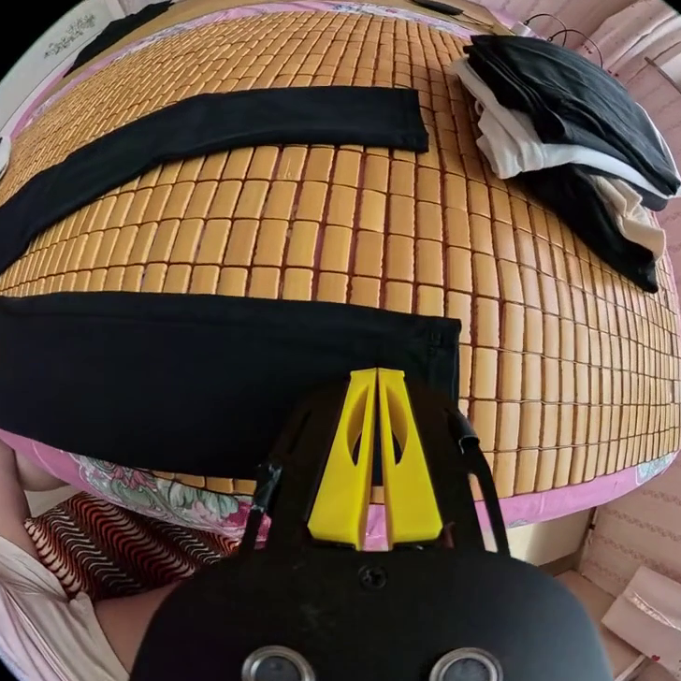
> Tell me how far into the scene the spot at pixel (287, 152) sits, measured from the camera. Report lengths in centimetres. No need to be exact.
It's 21 centimetres away.
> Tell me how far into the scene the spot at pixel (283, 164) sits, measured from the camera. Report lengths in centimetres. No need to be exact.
It's 21 centimetres away.
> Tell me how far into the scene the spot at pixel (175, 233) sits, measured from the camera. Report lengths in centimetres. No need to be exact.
It's 20 centimetres away.
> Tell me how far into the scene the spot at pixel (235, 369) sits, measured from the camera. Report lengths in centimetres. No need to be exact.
It's 18 centimetres away.
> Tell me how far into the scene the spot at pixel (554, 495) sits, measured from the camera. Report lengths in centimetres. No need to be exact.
It's 17 centimetres away.
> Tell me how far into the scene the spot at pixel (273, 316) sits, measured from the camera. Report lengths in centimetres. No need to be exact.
It's 18 centimetres away.
